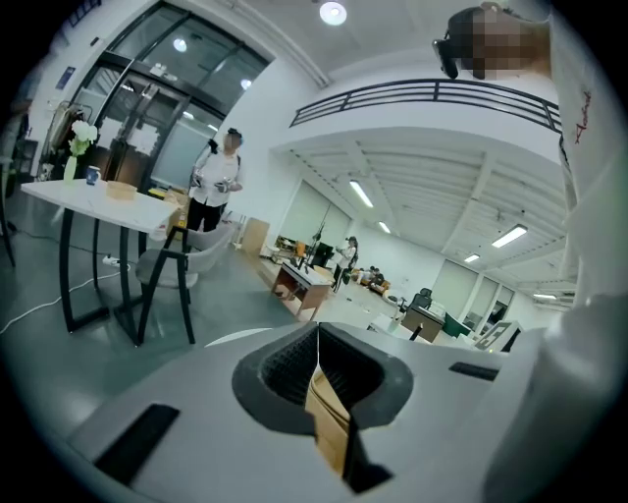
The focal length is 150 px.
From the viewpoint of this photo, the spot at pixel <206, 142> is 88.1 inches away.
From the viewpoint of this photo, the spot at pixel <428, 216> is 124.2 inches away.
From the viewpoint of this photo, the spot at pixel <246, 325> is 44.1 inches away.
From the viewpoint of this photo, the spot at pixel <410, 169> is 80.2 inches away.
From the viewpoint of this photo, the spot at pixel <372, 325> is 43.3 inches away.
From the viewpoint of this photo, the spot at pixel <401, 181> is 98.0 inches away.
